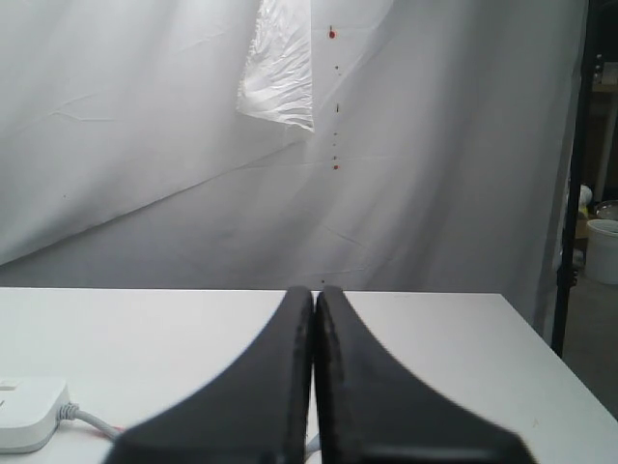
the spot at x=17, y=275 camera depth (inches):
36
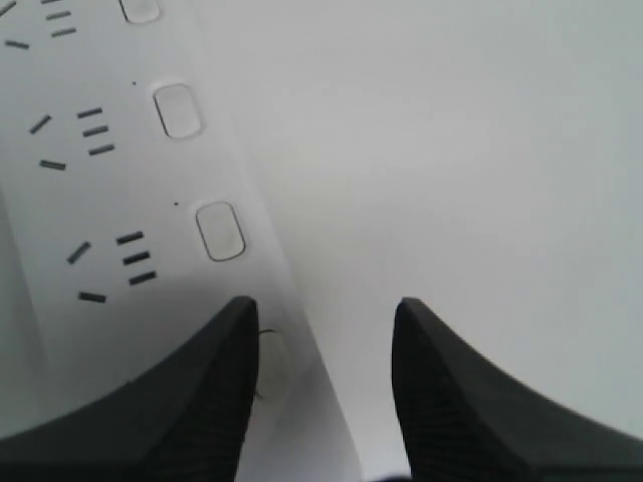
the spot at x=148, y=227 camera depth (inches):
6
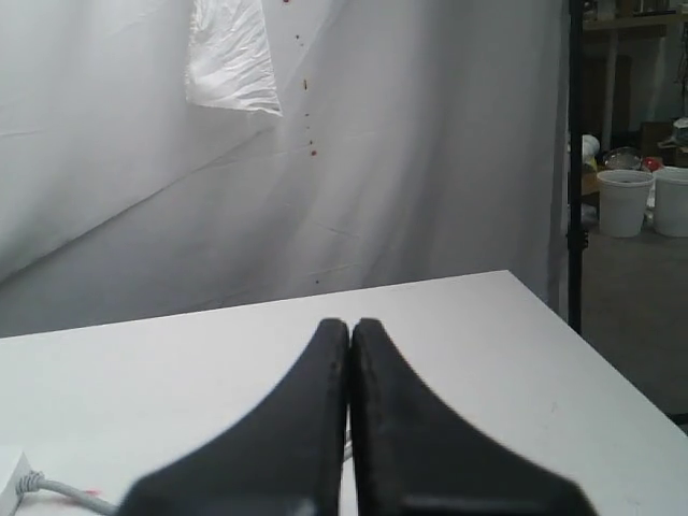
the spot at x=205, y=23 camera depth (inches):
29
